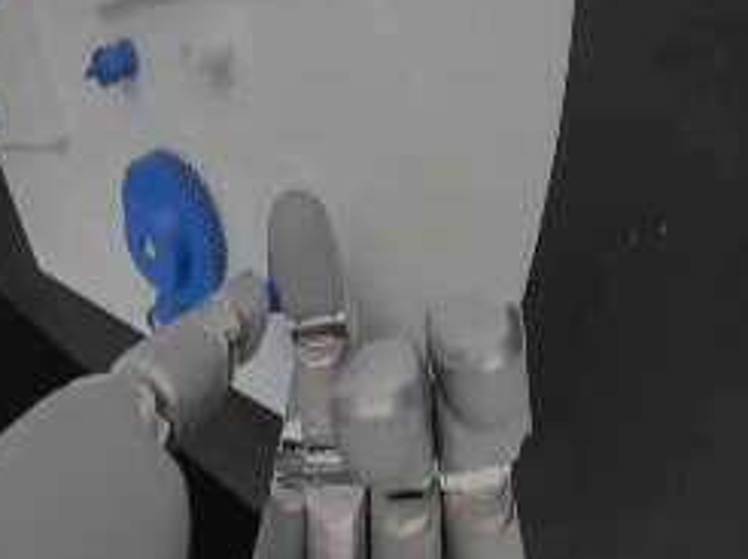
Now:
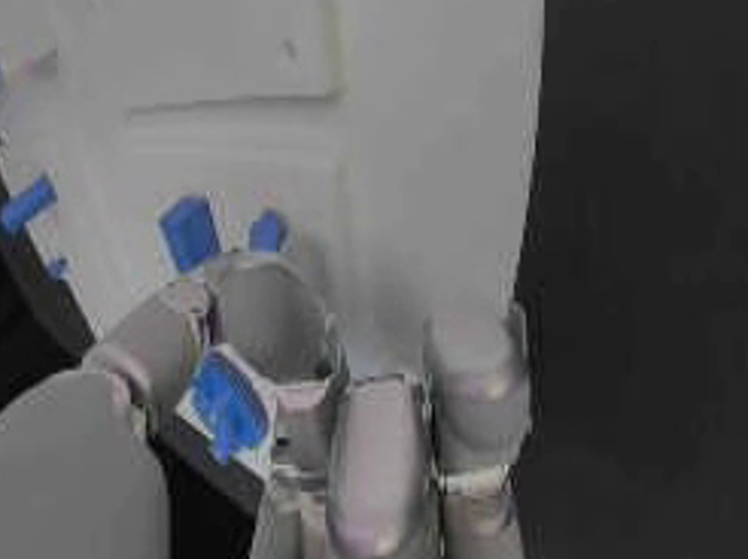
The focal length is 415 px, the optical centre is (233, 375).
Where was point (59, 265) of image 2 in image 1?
out of view
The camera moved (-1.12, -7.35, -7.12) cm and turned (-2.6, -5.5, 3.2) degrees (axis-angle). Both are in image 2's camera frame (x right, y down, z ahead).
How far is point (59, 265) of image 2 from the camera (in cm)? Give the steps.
Same point in image 1: out of view, so can't triangulate
Depth ≈ 31.3 cm
